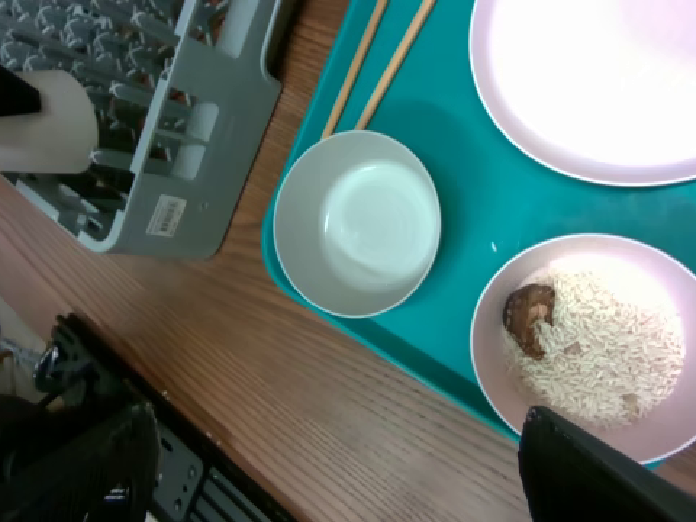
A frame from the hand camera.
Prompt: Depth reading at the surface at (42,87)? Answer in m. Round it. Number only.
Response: 0.32

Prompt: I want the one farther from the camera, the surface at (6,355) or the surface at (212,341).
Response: surface at (6,355)

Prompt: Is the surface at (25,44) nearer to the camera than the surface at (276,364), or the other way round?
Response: surface at (276,364)

